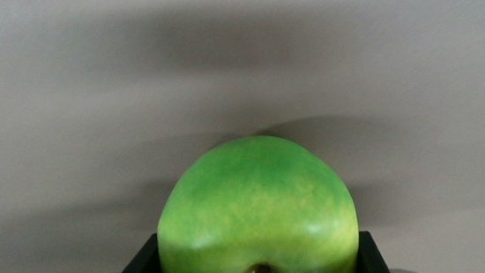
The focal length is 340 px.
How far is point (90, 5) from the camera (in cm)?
15.1
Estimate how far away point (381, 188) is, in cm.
18.3
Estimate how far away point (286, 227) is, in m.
0.11
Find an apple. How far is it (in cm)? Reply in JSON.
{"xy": [257, 232], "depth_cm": 11.3}
